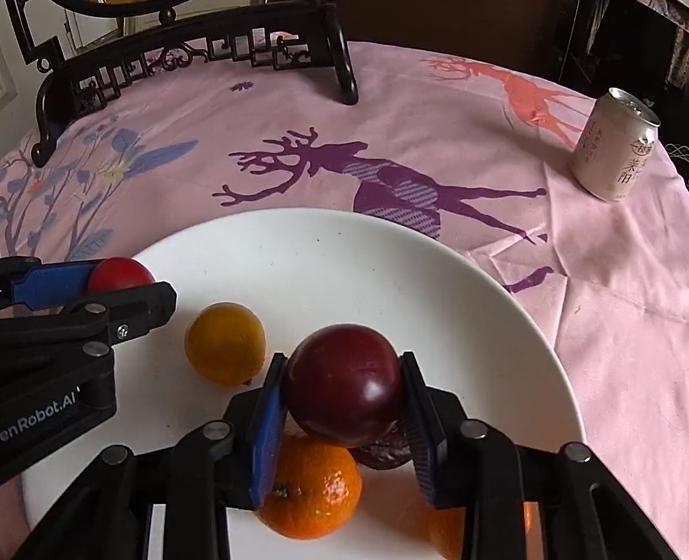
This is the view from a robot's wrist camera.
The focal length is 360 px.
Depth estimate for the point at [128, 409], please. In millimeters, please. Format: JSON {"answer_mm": 146}
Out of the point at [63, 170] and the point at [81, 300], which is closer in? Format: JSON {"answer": "point at [81, 300]"}
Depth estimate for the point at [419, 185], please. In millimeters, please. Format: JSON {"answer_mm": 241}
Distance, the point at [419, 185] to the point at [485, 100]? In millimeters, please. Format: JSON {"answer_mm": 183}
